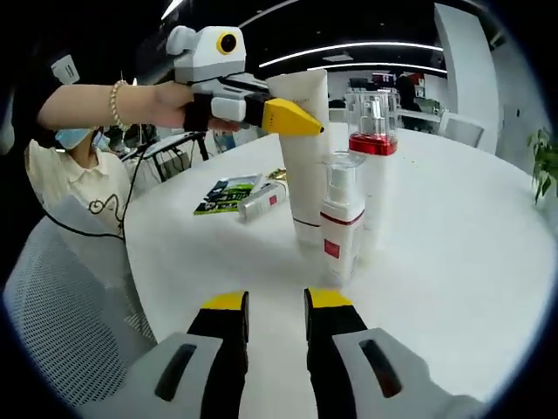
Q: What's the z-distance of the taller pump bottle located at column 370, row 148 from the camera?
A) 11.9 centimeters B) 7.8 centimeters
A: A
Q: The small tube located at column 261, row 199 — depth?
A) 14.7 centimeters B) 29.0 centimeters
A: B
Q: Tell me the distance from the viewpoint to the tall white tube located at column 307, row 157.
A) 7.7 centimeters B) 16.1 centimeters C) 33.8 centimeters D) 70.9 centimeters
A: B
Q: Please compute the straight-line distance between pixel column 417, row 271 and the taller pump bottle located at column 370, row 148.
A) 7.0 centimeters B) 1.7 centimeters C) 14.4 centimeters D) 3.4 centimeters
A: C
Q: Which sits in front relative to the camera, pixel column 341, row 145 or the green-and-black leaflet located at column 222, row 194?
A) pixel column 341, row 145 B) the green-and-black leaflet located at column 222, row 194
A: B
